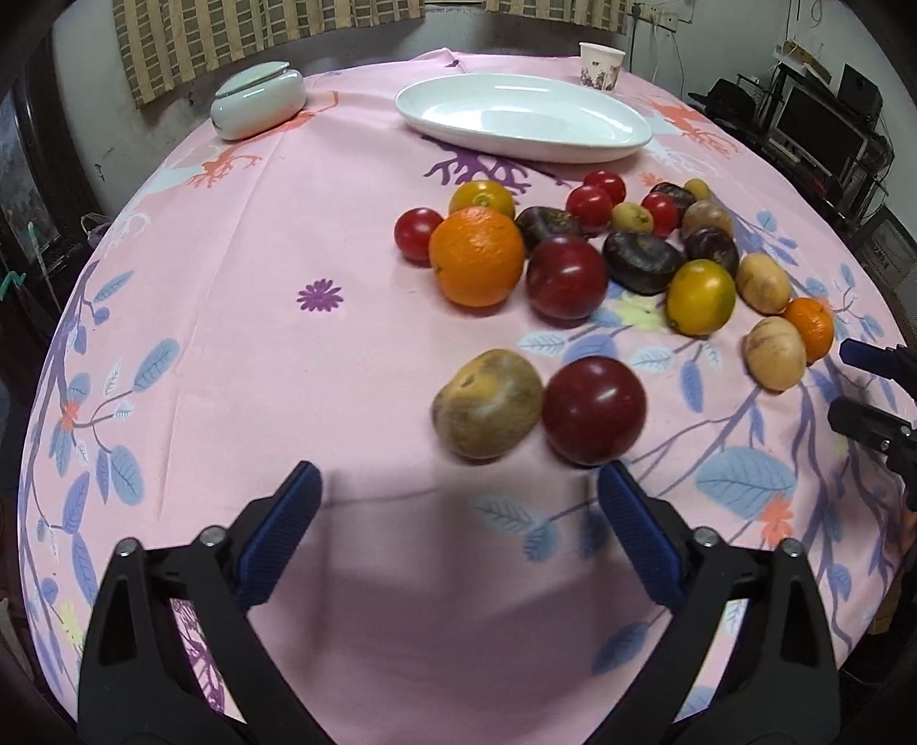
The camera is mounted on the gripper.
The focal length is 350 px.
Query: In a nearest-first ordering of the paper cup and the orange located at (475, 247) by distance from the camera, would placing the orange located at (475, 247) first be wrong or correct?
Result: correct
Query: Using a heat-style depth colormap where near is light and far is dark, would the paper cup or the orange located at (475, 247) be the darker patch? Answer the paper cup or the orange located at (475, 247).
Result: the paper cup
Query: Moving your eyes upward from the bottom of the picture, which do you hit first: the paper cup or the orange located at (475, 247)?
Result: the orange
